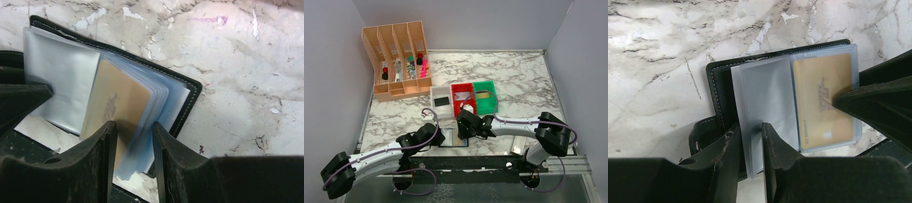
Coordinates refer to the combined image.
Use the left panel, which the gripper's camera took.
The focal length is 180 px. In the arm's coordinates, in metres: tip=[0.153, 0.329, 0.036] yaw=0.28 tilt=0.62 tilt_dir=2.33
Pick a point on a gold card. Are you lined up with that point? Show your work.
Gold card: at (118, 98)
Where the gripper would land if it went straight down: (133, 125)
Error right in the image ≈ -0.014 m
Error up in the image ≈ 0.021 m
Image right, in the arm's axes = (cos(yaw), sin(yaw)) = (cos(0.28), sin(0.28)) = (0.961, 0.276)
Image up, in the arm's axes = (-sin(yaw), cos(yaw)) = (-0.276, 0.961)
Move = error right × image right + error up × image up = -0.014 × (0.961, 0.276) + 0.021 × (-0.276, 0.961) = (-0.019, 0.016) m
Goal = tip + move = (0.153, 0.329) + (-0.019, 0.016) = (0.134, 0.345) m
Distance to move = √((-0.019)² + 0.016²) = 0.025 m
Lined up (within 0.02 m)? 0.025 ≥ 0.02, so no
